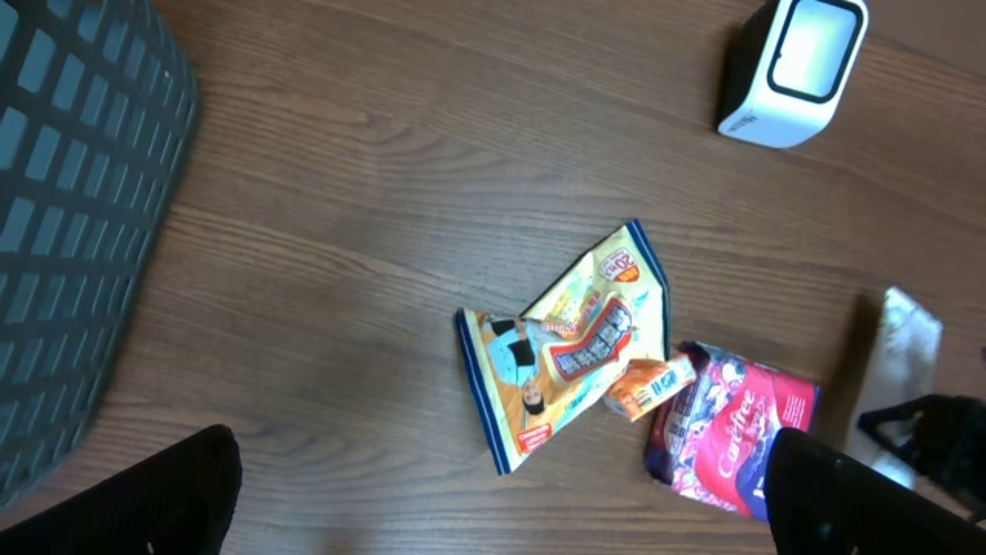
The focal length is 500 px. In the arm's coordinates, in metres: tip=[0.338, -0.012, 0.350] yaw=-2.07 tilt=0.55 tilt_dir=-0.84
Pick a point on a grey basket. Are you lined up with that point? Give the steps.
Grey basket: pixel (70, 232)
Where the gripper would land: (415, 338)
Gap right in the image ≈ -0.205 m
Gap up in the image ≈ 0.069 m
Image right, in the arm's axes = (cos(yaw), sin(yaw)) = (cos(-2.07), sin(-2.07)) = (-0.479, -0.878)
Image up, in the arm's axes = (-sin(yaw), cos(yaw)) = (0.878, -0.479)
Move = gap right · image right + gap up · image up = -0.205 · (-0.479, -0.878) + 0.069 · (0.878, -0.479) = (0.159, 0.147) m
Target = tip + move = (0.338, -0.012) + (0.159, 0.147) = (0.497, 0.135) m
Distance to move = √(0.159² + 0.147²) = 0.217 m
Lined up (within 0.02 m)? 0.217 ≥ 0.02, so no
